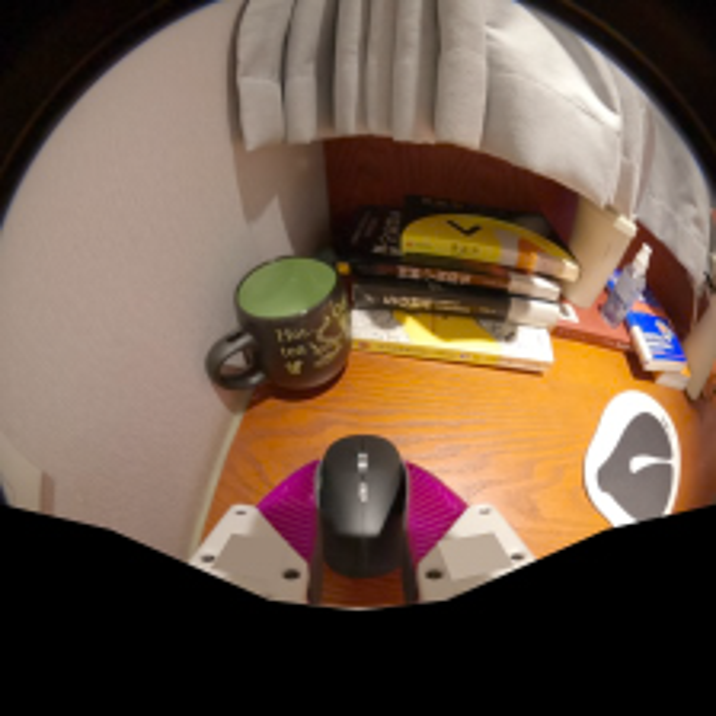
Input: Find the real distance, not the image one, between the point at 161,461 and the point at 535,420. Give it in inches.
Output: 12.2 in
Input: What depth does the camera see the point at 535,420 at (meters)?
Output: 0.222 m
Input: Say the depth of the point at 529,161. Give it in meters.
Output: 0.106 m
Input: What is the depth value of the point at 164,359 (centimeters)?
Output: 14.4 cm
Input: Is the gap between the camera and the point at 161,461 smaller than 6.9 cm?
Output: Nope
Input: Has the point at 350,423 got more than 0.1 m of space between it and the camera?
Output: Yep
